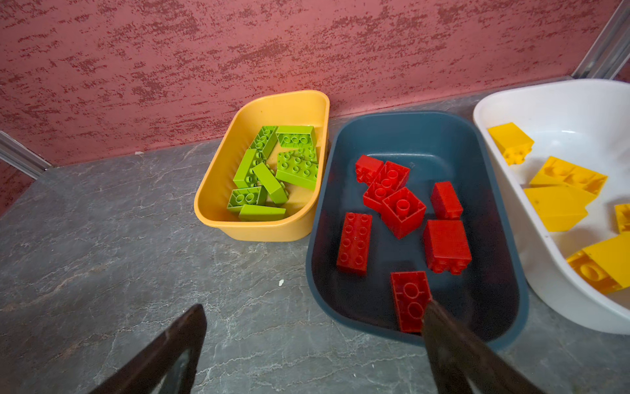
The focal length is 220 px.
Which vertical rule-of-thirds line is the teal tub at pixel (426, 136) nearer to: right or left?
Right
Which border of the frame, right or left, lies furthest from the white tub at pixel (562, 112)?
Left
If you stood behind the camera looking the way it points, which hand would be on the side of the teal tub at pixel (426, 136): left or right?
Right
